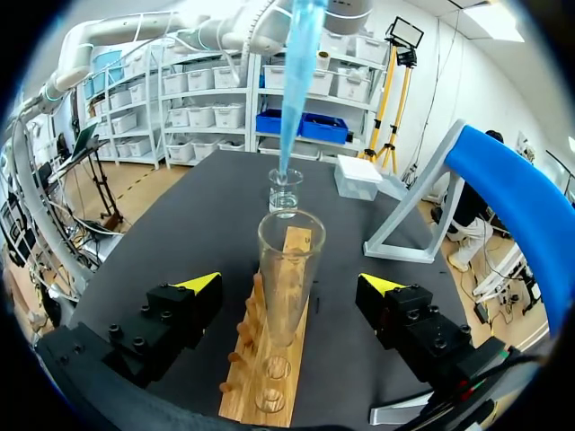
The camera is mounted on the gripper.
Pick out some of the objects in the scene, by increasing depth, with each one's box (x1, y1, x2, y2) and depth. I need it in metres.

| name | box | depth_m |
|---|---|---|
| clear glass beaker | [269, 169, 303, 213] | 0.342 |
| white storage bin | [334, 155, 382, 201] | 0.432 |
| white storage bin | [308, 70, 334, 96] | 1.285 |
| white storage bin | [263, 66, 285, 90] | 1.381 |
| white storage bin | [213, 66, 240, 89] | 1.400 |
| white storage bin | [164, 74, 188, 95] | 1.426 |
| white storage bin | [186, 69, 214, 92] | 1.434 |
| blue storage bin | [301, 113, 349, 145] | 1.528 |
| white storage bin | [213, 103, 245, 128] | 1.603 |
| white storage bin | [188, 106, 216, 128] | 1.650 |
| white storage bin | [168, 108, 190, 128] | 1.720 |
| white storage bin | [190, 136, 221, 161] | 1.857 |
| white storage bin | [218, 141, 245, 152] | 1.863 |
| white storage bin | [259, 139, 320, 161] | 1.966 |
| white storage bin | [128, 137, 152, 157] | 1.989 |

